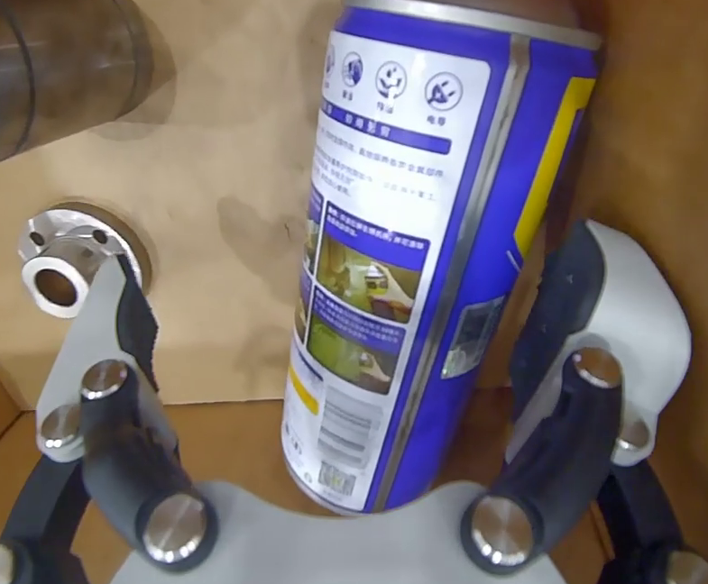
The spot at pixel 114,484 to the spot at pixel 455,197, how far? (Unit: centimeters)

8.1

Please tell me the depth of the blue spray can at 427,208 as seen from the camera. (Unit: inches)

3.8

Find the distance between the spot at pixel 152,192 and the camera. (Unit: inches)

6.4

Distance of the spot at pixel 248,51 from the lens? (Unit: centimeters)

13.1

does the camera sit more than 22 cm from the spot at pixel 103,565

no

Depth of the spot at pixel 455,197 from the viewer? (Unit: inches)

3.7

